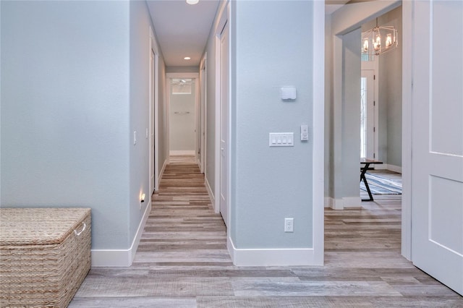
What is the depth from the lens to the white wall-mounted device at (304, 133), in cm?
271.1
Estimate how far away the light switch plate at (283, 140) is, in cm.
272.9
